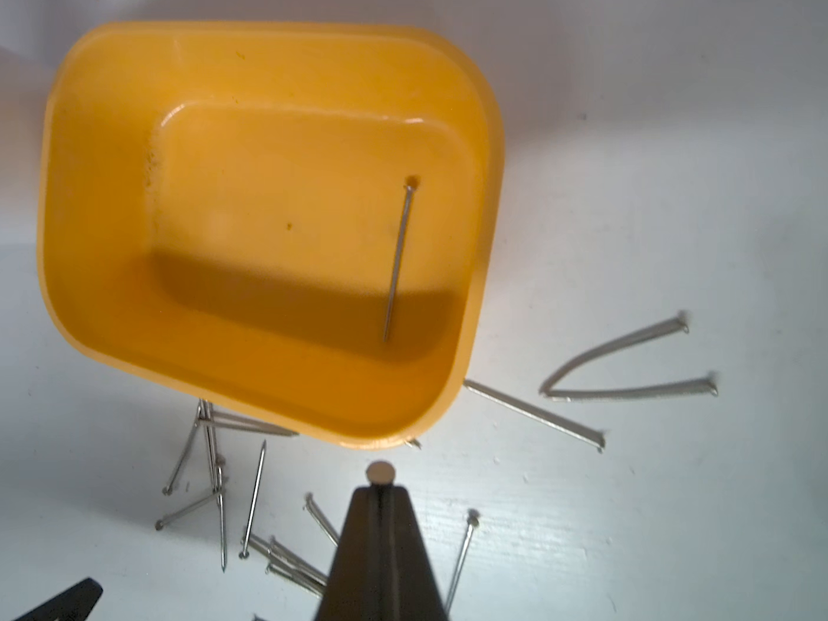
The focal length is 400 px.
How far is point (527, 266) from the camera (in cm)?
20.9
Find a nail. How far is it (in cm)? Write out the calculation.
Pixel: (265, 441)
Edges: (243, 558), (265, 445)
Span in the image = sqrt((265 - 243)^2 + (558 - 445)^2) = 115 px
Actual span: about 7.5 cm
Distance = focal length * actual span / span in the image = 400 * 7.5 / 115 = 26.1 cm
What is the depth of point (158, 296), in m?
0.27
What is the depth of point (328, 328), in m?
0.24
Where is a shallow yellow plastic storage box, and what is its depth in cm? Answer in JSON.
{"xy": [237, 144], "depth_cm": 25.1}
